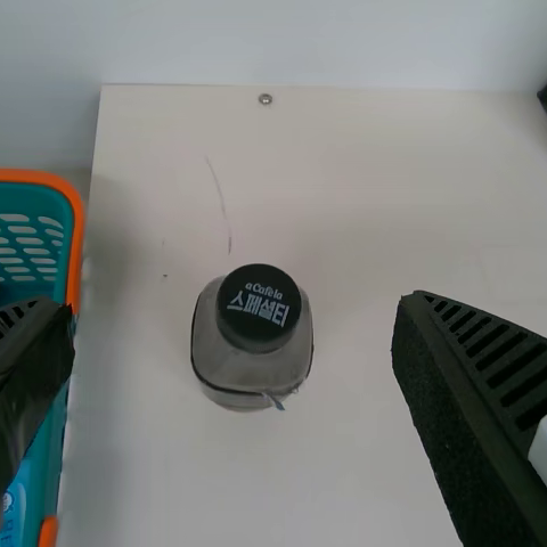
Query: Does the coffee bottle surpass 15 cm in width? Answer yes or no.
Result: No
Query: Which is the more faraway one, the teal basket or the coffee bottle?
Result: The teal basket
